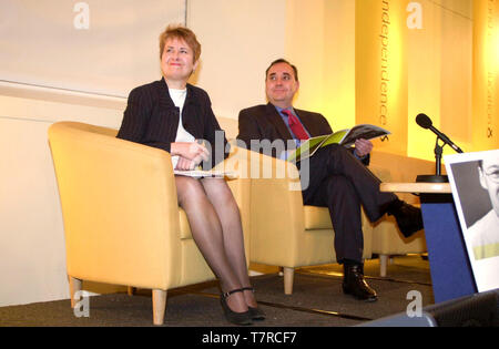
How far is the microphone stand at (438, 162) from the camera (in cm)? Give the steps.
Edges: (437, 137), (436, 182)
Physical size across the view ~ 15.6 cm
Size in pixels = sqrt((437 - 436)**2 + (182 - 137)**2) = 45 px
Focal length ~ 540 px
Depth = focal length * physical size / size in pixels = 540 * 15.6 / 45 = 187.2 cm
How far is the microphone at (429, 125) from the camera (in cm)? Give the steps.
Edges: (416, 115), (463, 152)
Physical size across the view ~ 21.2 cm
Size in pixels = sqrt((463 - 416)**2 + (152 - 115)**2) = 60 px
Depth = focal length * physical size / size in pixels = 540 * 21.2 / 60 = 190.8 cm
